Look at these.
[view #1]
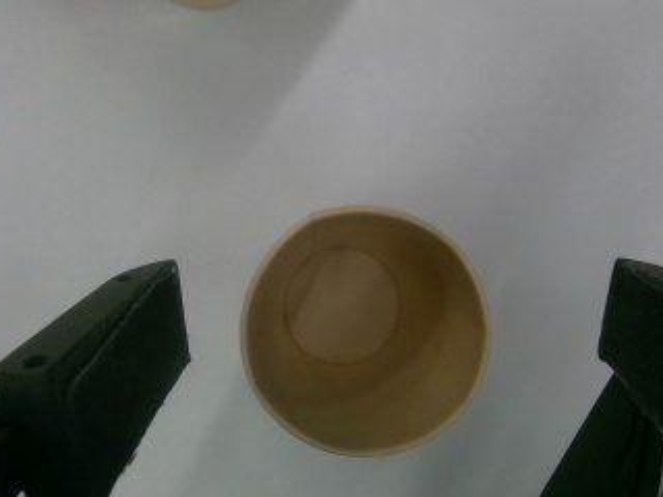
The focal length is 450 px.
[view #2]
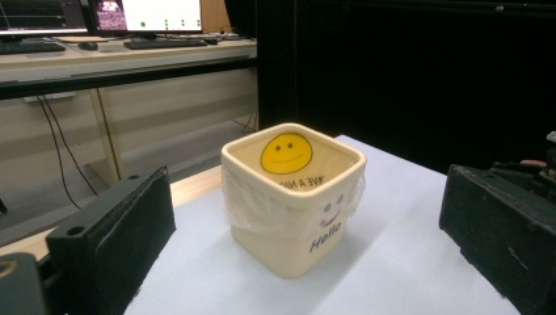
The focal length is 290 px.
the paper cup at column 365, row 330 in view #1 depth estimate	21.0 cm
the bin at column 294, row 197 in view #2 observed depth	30.3 cm
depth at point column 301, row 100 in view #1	21.2 cm
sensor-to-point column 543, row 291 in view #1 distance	22.1 cm
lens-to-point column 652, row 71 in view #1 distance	22.7 cm
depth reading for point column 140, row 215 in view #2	7.1 cm
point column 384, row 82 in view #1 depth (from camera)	21.5 cm
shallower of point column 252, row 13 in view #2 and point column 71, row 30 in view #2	point column 71, row 30 in view #2
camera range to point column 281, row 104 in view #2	169.1 cm
